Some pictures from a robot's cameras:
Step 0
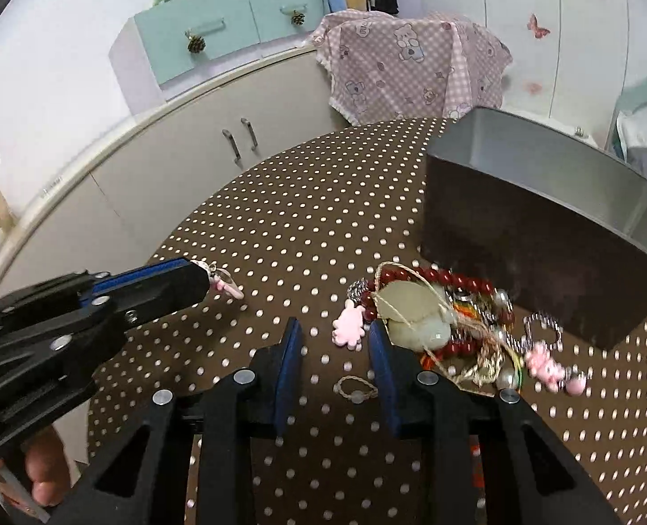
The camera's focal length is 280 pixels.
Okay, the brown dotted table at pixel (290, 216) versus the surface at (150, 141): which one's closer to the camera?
It looks like the brown dotted table at pixel (290, 216) is nearer.
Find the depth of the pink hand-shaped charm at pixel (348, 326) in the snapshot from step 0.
Close to 5.1 inches.
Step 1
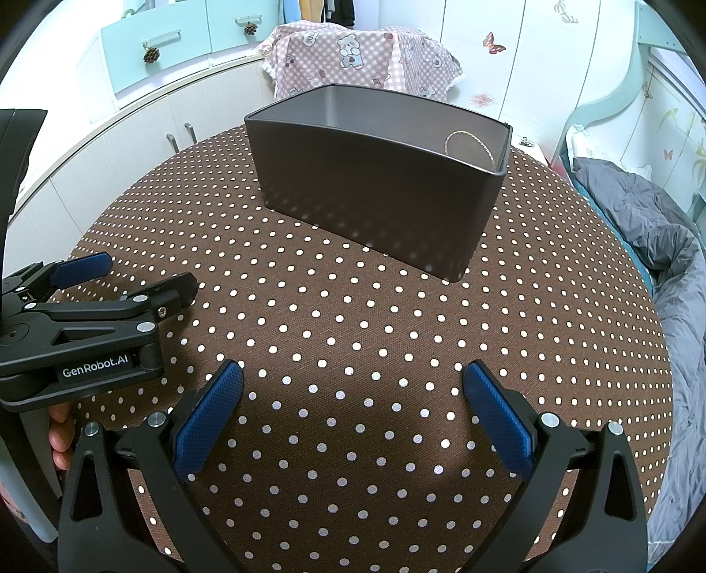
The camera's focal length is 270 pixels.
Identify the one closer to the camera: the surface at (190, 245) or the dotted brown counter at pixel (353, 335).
It looks like the dotted brown counter at pixel (353, 335) is nearer.
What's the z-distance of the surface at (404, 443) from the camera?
Close to 3.7 inches.
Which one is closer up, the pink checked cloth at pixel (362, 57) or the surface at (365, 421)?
The surface at (365, 421), it seems.
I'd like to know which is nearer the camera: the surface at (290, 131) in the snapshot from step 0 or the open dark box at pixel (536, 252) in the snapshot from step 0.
The open dark box at pixel (536, 252) in the snapshot from step 0 is closer to the camera.
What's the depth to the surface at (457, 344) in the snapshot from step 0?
Approximately 4.2 inches.
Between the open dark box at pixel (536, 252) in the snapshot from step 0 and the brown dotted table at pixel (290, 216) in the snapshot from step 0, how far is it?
Close to 6.4 inches.
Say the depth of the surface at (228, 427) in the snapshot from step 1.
Approximately 3.8 inches.
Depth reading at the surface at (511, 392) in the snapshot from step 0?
Close to 2.5 inches.
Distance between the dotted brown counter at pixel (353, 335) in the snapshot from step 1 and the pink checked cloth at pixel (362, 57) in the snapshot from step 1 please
Somewhere around 34.9 inches.
